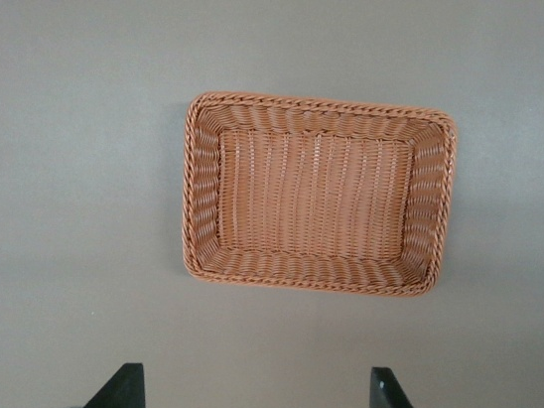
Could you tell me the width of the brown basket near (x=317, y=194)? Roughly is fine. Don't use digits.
twenty-four centimetres
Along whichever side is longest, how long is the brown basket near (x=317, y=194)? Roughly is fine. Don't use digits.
thirty-four centimetres
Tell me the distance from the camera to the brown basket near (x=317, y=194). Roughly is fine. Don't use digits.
fifty-six centimetres
